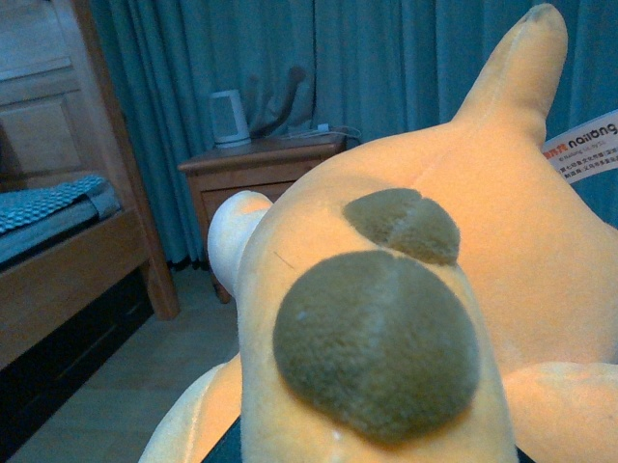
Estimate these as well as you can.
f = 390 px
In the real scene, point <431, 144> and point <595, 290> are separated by 3 inches, point to point.
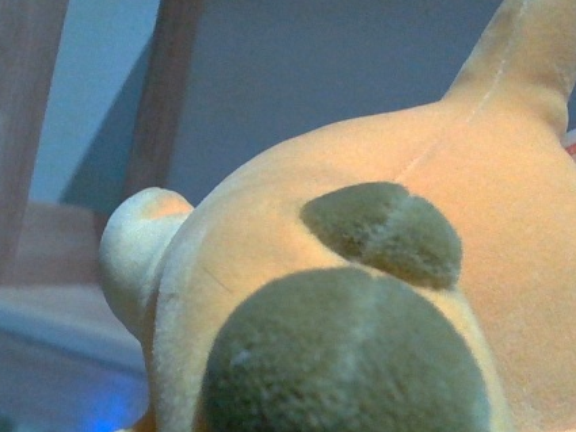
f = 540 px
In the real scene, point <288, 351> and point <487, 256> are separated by 3 inches, point to point.
